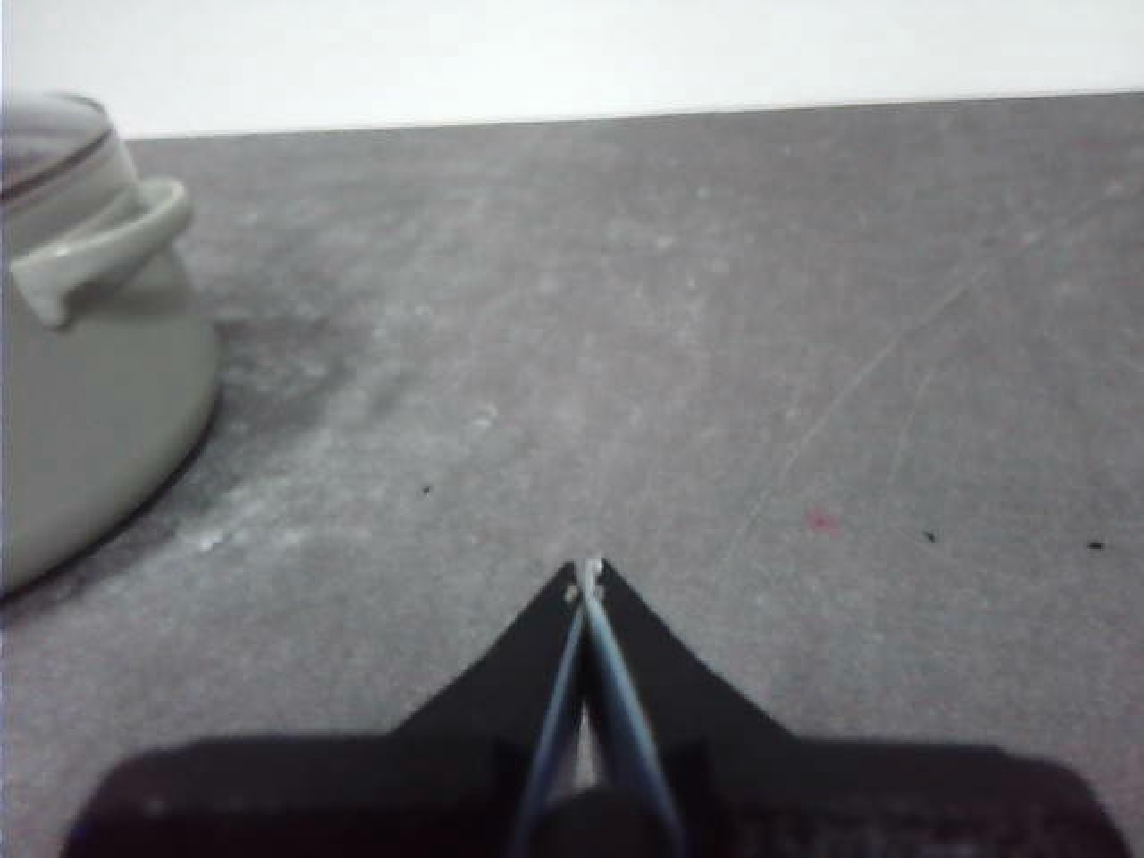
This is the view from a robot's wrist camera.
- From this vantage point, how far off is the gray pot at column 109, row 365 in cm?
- The camera is 29.5 cm from the gray pot at column 109, row 365.
